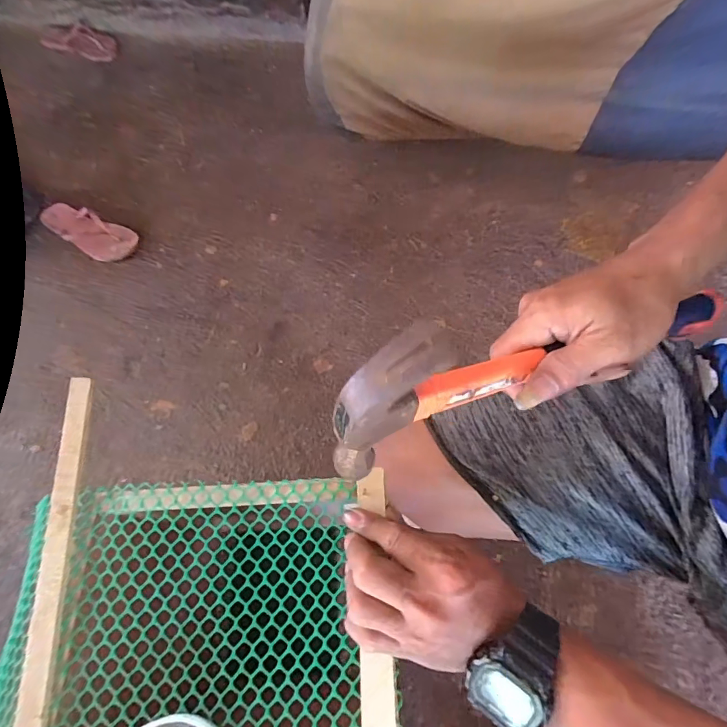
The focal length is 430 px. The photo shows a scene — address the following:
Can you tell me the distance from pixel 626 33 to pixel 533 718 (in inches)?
28.97

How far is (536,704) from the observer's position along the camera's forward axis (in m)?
0.262

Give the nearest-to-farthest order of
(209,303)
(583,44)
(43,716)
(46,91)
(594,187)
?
(43,716)
(583,44)
(209,303)
(594,187)
(46,91)

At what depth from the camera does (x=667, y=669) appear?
1.969 ft

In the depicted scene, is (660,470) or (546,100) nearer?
(660,470)

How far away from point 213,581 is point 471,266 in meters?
0.747

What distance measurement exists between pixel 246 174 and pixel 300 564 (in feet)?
3.062

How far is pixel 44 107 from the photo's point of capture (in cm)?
109.3

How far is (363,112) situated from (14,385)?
815 mm

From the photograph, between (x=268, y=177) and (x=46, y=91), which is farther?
(x=46, y=91)

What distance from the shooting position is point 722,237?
0.276 meters

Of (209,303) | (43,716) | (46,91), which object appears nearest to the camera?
(43,716)

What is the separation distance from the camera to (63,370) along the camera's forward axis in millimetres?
804

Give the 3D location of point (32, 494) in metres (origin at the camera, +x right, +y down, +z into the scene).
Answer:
(-0.544, 0.215, 0.706)

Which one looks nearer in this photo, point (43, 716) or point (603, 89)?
point (43, 716)

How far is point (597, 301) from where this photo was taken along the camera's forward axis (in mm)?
274

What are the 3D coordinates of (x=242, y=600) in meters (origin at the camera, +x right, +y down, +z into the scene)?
(-0.091, 0.179, 0.324)

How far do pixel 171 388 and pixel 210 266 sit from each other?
0.275 m

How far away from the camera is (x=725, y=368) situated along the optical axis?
1.323 ft

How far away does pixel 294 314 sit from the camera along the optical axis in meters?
0.848

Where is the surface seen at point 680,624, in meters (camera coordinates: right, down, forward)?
(0.456, 0.375, 0.617)

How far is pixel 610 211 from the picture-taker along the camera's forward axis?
0.925m

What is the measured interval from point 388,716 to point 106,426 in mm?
674
